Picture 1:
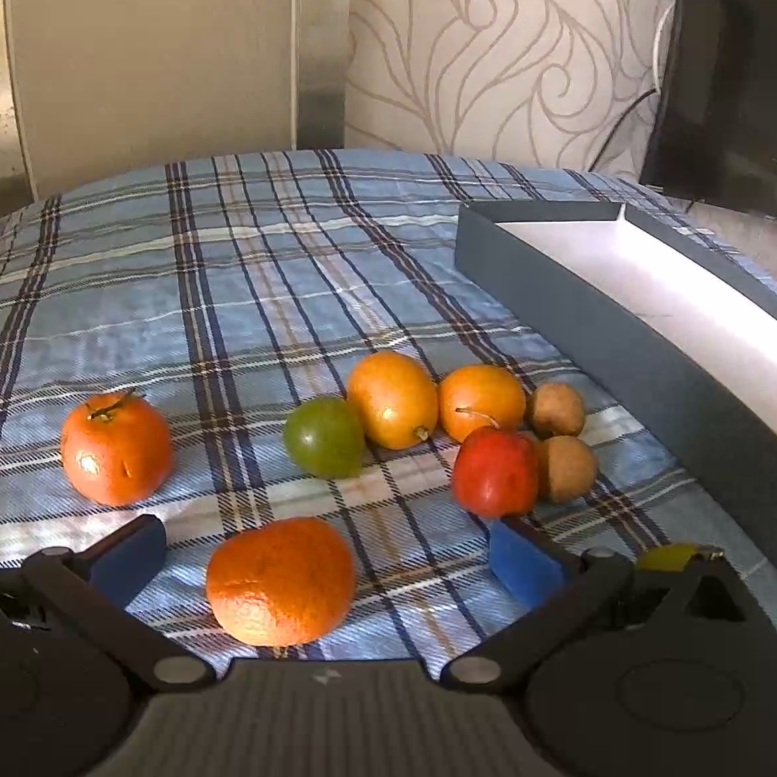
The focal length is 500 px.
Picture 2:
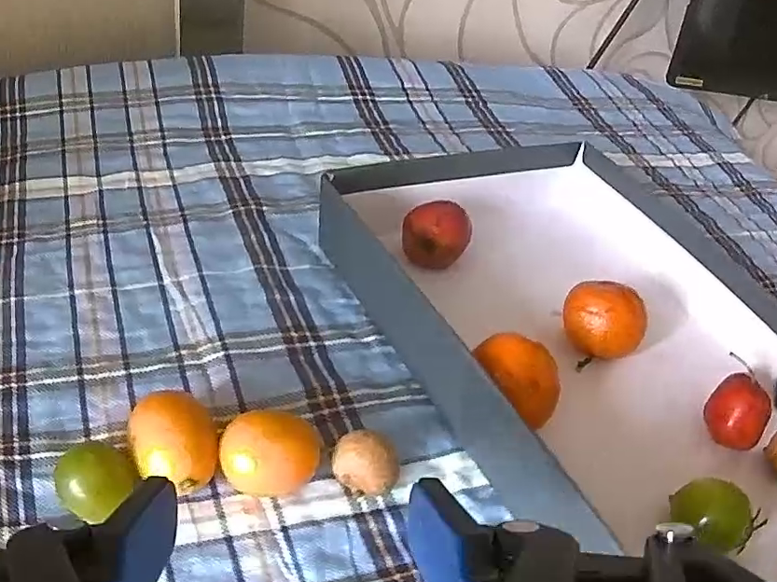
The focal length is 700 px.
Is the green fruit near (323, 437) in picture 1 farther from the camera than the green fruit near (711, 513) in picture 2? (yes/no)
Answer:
no
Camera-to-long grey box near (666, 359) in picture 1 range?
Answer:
169 mm
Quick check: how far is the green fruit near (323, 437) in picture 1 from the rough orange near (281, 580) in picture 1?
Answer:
61 mm
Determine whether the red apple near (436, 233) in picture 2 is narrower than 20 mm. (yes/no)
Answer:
no
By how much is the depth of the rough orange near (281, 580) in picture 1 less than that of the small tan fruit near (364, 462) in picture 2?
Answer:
122 mm
